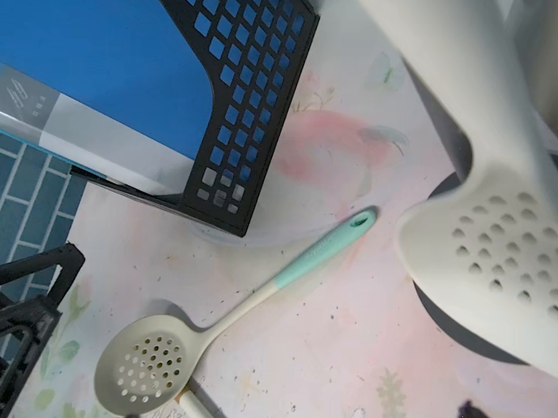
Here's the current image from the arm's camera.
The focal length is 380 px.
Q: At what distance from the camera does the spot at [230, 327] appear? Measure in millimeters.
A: 394
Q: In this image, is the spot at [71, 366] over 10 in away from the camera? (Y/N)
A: Y
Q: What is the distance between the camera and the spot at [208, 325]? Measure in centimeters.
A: 41.3
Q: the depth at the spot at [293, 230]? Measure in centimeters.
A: 38.5
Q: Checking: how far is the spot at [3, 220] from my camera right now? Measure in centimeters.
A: 65.1
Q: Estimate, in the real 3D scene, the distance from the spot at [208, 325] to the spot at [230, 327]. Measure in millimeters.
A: 32
